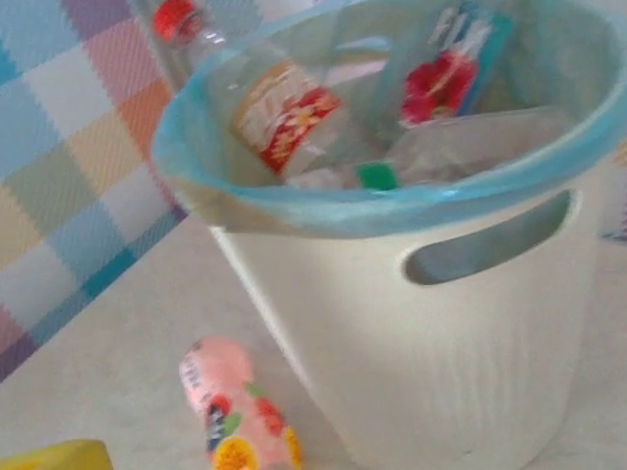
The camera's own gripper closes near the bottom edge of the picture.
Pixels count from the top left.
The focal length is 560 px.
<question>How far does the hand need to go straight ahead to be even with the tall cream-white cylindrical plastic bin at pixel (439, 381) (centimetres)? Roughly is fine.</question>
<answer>18 centimetres.</answer>
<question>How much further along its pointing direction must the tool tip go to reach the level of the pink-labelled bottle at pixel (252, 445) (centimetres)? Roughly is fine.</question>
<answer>25 centimetres.</answer>
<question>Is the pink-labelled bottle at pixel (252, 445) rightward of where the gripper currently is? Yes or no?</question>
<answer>No.</answer>
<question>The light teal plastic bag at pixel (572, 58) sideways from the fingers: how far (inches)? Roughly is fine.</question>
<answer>Right by 5 inches.</answer>
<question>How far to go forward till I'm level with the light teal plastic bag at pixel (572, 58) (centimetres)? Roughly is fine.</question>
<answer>29 centimetres.</answer>
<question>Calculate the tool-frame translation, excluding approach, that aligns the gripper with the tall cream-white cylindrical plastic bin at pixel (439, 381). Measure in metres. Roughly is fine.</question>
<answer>Right by 0.04 metres, down by 0.12 metres.</answer>
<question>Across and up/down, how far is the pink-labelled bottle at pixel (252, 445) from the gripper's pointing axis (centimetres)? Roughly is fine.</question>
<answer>Left by 9 centimetres, down by 24 centimetres.</answer>
